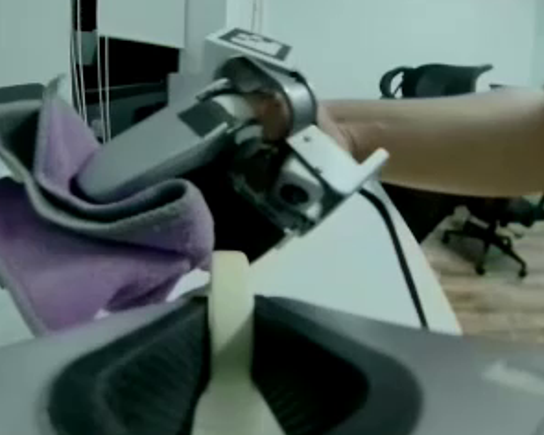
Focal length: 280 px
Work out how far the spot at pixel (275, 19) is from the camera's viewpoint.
214 cm
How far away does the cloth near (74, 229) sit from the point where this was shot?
9 cm
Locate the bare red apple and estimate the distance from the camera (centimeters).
Bare red apple not visible
